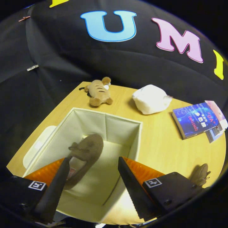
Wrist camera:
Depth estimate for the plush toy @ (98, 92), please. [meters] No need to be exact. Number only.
0.50
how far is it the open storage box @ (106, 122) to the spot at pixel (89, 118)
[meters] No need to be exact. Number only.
0.05
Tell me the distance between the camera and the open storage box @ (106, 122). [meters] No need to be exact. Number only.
0.26
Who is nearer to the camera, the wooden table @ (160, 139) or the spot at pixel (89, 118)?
spot at pixel (89, 118)
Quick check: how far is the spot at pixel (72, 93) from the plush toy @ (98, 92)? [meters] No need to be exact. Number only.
0.22
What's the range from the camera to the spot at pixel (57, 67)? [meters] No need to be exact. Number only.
0.65
